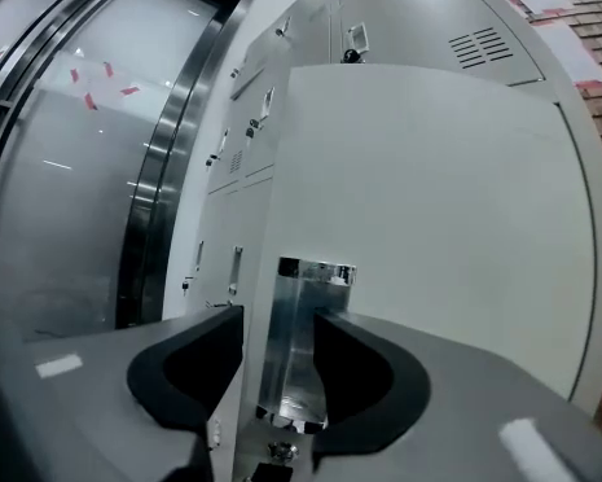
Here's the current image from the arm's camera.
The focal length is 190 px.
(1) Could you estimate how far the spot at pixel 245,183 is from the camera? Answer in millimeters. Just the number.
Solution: 462
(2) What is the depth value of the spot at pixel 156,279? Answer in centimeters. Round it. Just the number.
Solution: 59
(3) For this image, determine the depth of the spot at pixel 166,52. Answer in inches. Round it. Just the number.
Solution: 26
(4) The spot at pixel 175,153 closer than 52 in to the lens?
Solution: Yes.
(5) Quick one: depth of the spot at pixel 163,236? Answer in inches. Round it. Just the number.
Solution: 24
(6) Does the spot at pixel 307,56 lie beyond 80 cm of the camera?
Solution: No.
